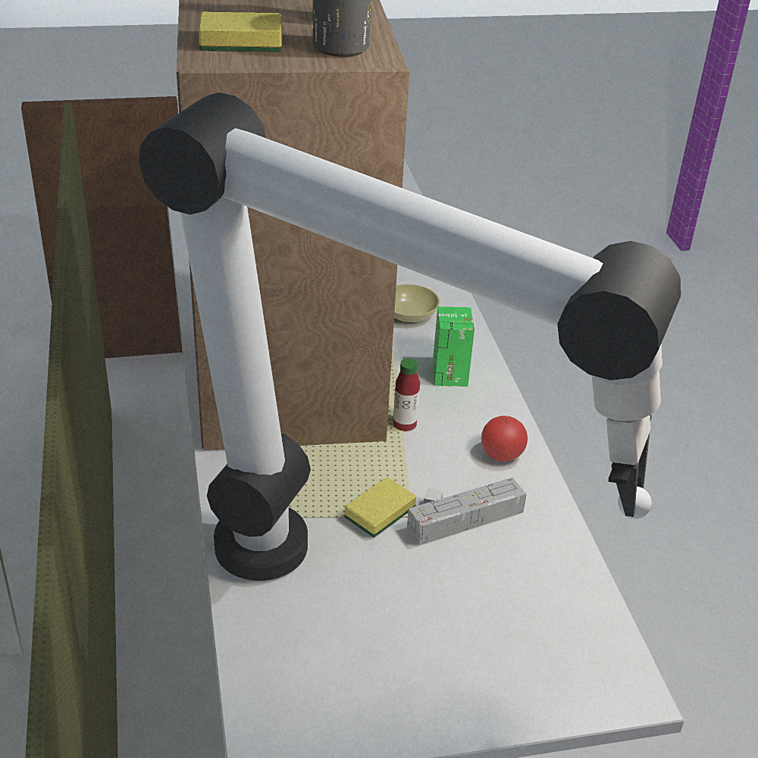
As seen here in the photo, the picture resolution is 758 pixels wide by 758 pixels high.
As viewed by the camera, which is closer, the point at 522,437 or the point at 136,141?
the point at 522,437

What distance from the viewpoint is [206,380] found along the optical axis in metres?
1.77

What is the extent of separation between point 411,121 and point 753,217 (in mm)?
1577

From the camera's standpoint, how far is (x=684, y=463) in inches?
125.65

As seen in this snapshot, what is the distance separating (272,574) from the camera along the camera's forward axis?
5.328 feet

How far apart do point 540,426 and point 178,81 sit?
204.2 cm

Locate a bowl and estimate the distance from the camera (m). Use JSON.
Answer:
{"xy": [415, 302], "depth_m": 2.248}

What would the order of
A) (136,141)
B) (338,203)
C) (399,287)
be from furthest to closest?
(136,141), (399,287), (338,203)

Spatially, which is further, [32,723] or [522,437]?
[522,437]

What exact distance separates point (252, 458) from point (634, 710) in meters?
0.62

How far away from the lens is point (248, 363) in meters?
1.45

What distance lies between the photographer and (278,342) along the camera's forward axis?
1746 mm

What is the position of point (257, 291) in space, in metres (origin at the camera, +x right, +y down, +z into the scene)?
(-0.156, -0.112, 1.419)

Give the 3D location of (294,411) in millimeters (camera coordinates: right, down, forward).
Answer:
(-140, 53, 1833)

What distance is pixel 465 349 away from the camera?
1.99 metres

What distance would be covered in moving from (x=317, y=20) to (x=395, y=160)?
0.717 ft

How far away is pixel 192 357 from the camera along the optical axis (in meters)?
2.07

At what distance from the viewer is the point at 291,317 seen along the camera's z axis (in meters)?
1.72
